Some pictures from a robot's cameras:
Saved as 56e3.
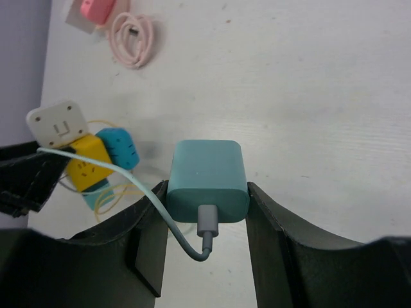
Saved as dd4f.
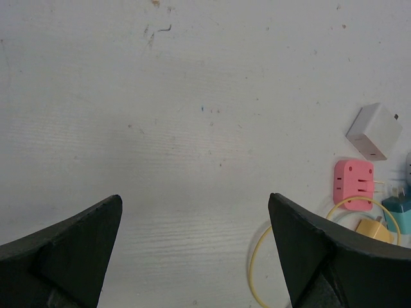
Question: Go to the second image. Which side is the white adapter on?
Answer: right

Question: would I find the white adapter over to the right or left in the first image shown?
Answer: left

